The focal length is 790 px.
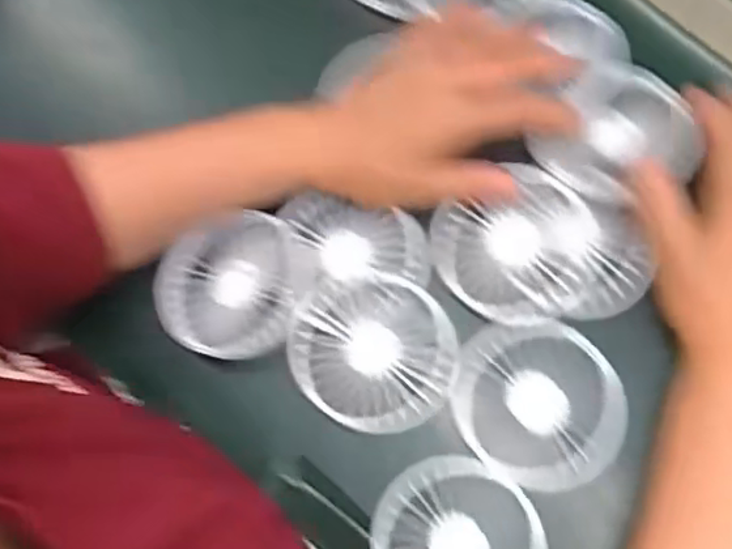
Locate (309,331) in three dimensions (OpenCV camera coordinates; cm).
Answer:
(-3.2, 3.3, 45.7)

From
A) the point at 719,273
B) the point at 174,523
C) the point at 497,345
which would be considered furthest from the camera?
the point at 497,345

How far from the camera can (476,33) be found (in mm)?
483

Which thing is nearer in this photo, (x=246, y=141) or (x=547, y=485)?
(x=547, y=485)

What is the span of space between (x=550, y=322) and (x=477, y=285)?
0.159ft

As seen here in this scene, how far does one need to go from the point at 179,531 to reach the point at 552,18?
0.37 m

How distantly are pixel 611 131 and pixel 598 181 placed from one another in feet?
0.10

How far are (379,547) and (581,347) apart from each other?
160 millimetres

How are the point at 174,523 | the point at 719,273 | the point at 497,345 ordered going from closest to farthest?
the point at 174,523, the point at 719,273, the point at 497,345

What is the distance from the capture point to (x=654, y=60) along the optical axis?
1.543 ft

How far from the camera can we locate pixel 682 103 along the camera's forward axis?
45.3 cm

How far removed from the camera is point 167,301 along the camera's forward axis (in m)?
0.49

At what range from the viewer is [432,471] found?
1.413ft

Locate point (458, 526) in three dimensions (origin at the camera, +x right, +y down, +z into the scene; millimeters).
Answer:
(51, 139, 424)

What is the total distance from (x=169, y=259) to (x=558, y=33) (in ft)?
0.91

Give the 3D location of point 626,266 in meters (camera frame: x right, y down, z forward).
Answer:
(0.151, -0.005, 0.444)

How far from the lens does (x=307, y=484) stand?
45.2 cm

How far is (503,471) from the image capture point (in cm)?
42.7

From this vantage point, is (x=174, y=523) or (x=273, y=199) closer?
(x=174, y=523)

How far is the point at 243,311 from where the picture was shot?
473 millimetres

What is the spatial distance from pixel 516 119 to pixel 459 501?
0.22 metres

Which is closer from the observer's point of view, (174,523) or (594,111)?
(174,523)

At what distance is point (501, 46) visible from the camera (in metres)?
0.47
